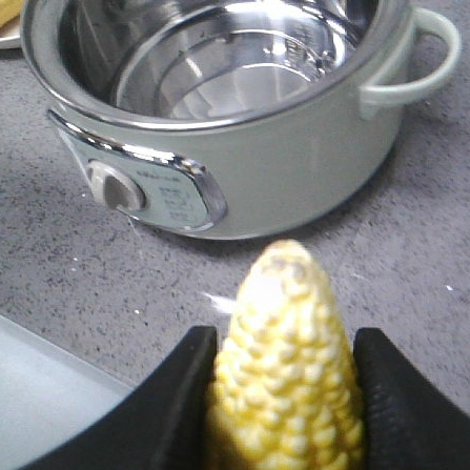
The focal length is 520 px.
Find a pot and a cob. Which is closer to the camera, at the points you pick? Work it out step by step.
Pot: pixel (221, 118), depth: about 26.7 cm
Cob: pixel (284, 435), depth: about 8.8 cm
Comparison: 8.8 < 26.7
Answer: cob
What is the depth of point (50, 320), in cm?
37.5
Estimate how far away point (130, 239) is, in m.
0.405
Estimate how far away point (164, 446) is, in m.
0.068
